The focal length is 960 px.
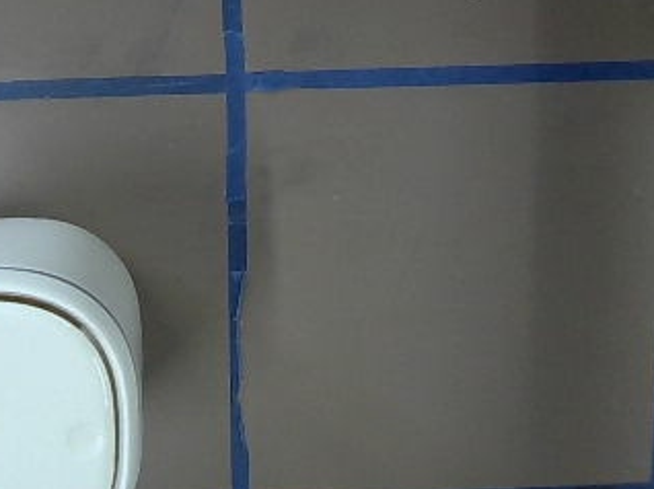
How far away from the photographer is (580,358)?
0.551 m

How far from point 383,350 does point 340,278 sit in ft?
0.156

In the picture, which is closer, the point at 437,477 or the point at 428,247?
the point at 428,247

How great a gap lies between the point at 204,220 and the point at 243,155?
0.041 meters

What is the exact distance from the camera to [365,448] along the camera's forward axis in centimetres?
54.7

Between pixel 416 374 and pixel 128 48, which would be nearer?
pixel 128 48

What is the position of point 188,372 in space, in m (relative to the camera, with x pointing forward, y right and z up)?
(0.521, -0.075, -0.070)

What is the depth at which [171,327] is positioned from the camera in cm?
51.3

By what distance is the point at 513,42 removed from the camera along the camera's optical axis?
1.642 feet

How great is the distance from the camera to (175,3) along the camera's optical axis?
47.0cm

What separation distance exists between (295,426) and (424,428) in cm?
7.2

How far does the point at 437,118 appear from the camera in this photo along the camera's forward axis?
505mm

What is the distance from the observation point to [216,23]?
1.560 ft

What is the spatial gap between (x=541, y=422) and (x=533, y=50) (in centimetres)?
20.5

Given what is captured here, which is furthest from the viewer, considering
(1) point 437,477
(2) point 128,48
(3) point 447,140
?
(1) point 437,477

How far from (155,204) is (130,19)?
0.097m

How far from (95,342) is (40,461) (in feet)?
0.176

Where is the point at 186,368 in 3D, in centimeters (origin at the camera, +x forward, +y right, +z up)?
(52.0, -7.6, -6.8)

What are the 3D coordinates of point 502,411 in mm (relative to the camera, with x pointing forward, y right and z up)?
(552, 95, -92)

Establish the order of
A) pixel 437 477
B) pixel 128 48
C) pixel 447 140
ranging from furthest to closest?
pixel 437 477 > pixel 447 140 > pixel 128 48

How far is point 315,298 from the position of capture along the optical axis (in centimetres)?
52.1

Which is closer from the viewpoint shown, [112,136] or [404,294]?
[112,136]

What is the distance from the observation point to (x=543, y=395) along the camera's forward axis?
0.553 metres
